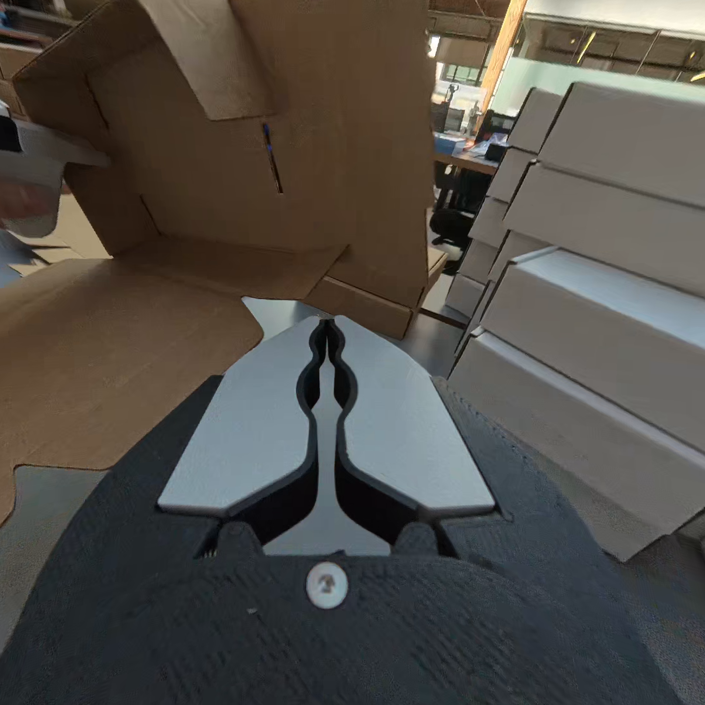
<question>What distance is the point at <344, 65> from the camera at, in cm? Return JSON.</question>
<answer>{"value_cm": 10.5}</answer>
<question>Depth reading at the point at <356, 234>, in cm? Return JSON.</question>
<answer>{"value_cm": 14.6}</answer>
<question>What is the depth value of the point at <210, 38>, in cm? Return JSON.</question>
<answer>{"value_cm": 10.9}</answer>
